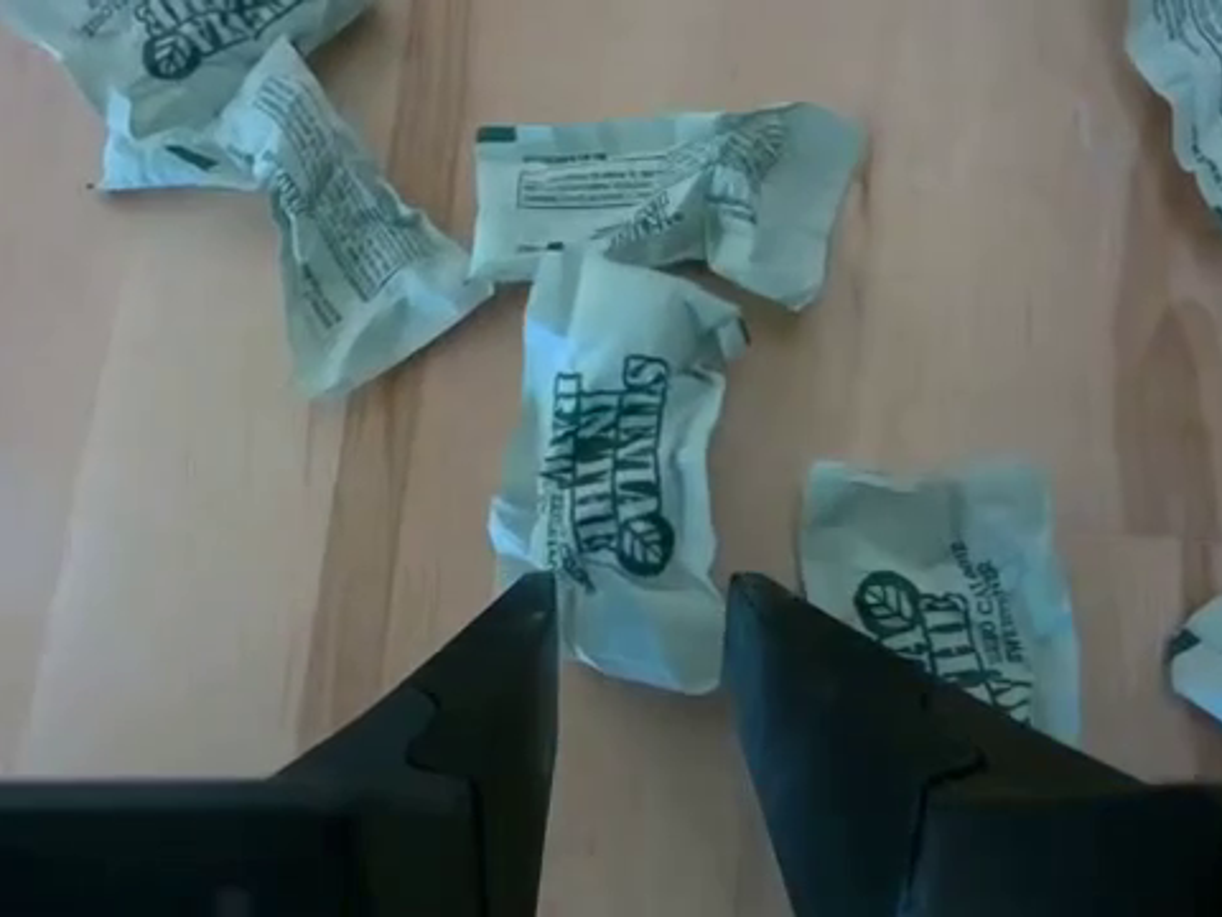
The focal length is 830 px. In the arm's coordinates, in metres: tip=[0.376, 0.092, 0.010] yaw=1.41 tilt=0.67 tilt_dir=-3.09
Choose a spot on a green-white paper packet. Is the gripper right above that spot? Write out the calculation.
Green-white paper packet: pixel (599, 513)
Where the gripper would land: (646, 610)
Error right in the picture: about -0.006 m
Error up in the picture: about 0.012 m
Picture right, in the arm's axes = (cos(yaw), sin(yaw)) = (cos(1.41), sin(1.41)) = (0.160, 0.987)
Picture up, in the arm's axes = (-sin(yaw), cos(yaw)) = (-0.987, 0.160)
Move = error right * picture right + error up * picture up = -0.006 * (0.160, 0.987) + 0.012 * (-0.987, 0.160) = (-0.013, -0.004) m
New position = tip + move = (0.376, 0.092) + (-0.013, -0.004) = (0.363, 0.088) m
Length of the move = sqrt((-0.013)^2 + (-0.004)^2) = 0.014 m
Lined up (within 0.02 m)? 0.014 < 0.02, so yes
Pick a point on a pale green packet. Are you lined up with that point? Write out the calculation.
Pale green packet: pixel (927, 551)
Where the gripper would land: (646, 610)
Error right in the picture: about 0.035 m
Error up in the picture: about 0.006 m
Picture right, in the arm's axes = (cos(yaw), sin(yaw)) = (cos(1.41), sin(1.41)) = (0.160, 0.987)
Picture up, in the arm's axes = (-sin(yaw), cos(yaw)) = (-0.987, 0.160)
Move = error right * picture right + error up * picture up = 0.035 * (0.160, 0.987) + 0.006 * (-0.987, 0.160) = (0.000, 0.036) m
New position = tip + move = (0.376, 0.092) + (0.000, 0.036) = (0.376, 0.128) m
Length of the move = sqrt(0.000^2 + 0.036^2) = 0.036 m
Lined up (within 0.02 m)? 0.036 >= 0.02, so no
